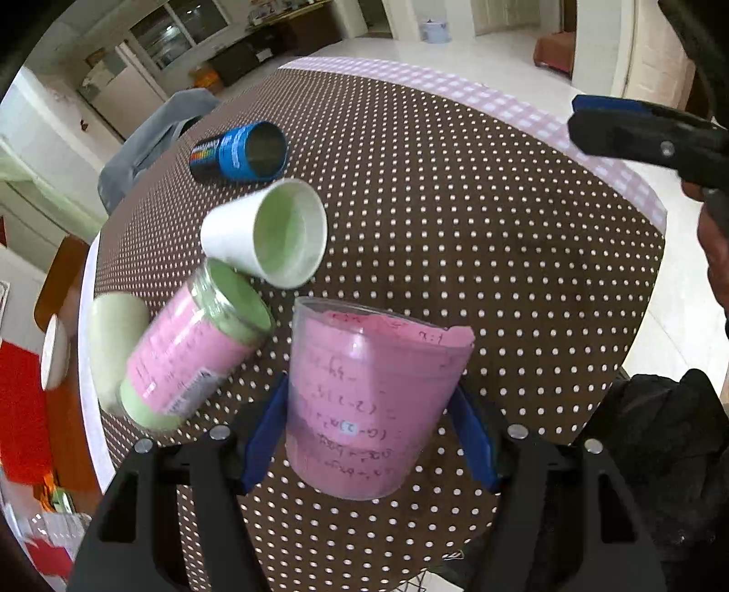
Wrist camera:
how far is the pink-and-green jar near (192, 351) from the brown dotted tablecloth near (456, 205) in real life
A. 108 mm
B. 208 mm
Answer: B.
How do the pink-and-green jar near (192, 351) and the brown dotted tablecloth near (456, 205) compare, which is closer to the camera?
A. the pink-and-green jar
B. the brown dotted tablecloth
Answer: A.
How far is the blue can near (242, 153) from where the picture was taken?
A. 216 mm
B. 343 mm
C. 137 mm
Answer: A.
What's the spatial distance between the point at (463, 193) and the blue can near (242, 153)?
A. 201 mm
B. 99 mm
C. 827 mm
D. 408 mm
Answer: A.
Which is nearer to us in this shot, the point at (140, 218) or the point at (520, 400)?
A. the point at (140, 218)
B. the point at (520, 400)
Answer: B.
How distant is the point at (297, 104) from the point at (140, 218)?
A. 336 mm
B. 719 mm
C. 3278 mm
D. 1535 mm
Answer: A.
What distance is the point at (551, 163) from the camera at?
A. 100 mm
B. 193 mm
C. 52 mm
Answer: B.
